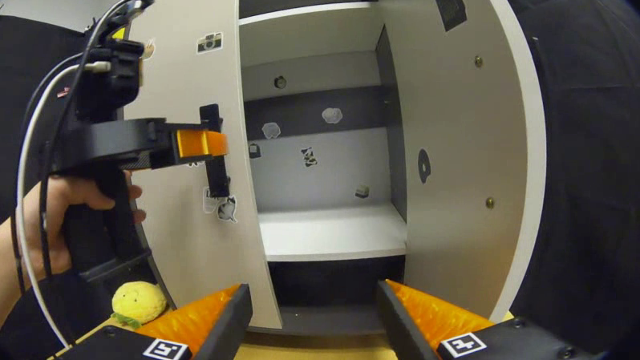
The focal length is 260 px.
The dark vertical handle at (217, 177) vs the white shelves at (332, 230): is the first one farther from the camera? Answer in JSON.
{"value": false}
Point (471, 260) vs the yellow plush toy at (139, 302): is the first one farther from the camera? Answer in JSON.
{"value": false}
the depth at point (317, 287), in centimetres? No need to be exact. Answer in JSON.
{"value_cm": 60}
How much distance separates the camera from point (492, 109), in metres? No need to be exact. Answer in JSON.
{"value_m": 0.13}
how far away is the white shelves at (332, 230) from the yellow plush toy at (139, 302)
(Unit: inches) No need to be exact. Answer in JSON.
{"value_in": 27}
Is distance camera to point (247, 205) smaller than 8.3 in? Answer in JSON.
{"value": false}
